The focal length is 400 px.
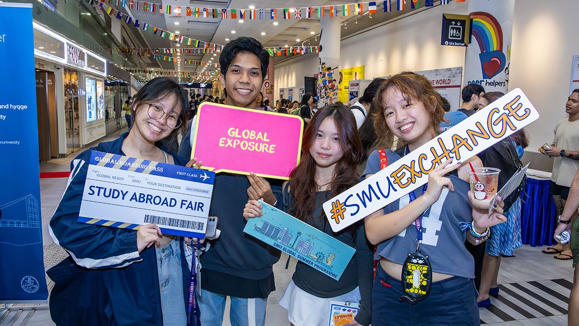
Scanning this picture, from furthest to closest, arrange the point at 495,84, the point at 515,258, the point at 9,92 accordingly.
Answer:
the point at 495,84 > the point at 515,258 > the point at 9,92

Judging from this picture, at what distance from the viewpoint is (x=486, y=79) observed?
6.24 m

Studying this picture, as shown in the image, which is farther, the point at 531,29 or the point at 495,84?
the point at 531,29

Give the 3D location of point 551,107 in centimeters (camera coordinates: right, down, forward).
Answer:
(469, -100, 714)

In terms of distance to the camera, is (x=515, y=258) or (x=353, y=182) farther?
(x=515, y=258)

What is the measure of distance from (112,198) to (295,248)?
73cm

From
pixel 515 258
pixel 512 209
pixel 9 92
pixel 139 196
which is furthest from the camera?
pixel 515 258

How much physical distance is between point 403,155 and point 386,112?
186mm

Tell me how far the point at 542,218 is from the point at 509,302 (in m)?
1.95

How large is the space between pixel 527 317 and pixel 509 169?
4.33ft

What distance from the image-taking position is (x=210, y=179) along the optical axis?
159 centimetres

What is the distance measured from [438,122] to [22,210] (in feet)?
10.2

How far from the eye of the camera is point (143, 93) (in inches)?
63.1

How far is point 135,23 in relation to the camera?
1092cm

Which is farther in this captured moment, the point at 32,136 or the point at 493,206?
the point at 32,136

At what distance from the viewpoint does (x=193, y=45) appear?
20.6m

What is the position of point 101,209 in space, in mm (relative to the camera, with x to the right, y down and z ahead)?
(-686, 169, 1454)

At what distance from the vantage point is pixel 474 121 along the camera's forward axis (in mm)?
1386

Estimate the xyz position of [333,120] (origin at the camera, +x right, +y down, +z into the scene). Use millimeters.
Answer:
(187, -182, 1710)

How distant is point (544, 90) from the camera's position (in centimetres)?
727

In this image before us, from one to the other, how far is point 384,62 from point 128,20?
781 centimetres

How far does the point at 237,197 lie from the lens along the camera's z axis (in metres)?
1.78

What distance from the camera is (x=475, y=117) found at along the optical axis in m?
1.39
